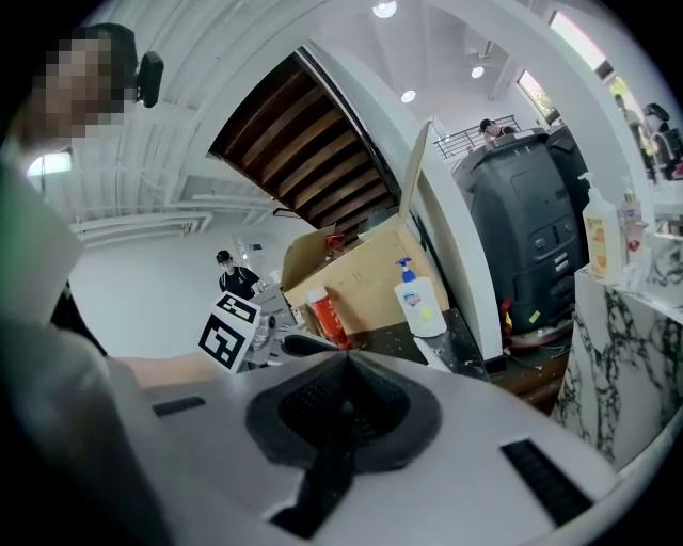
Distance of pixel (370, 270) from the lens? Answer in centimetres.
44.3
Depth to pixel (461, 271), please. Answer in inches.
24.3
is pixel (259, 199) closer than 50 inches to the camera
nope
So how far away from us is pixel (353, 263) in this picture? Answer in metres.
0.455
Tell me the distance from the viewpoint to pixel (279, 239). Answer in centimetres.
330.2
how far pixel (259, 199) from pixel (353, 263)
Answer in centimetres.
265.5
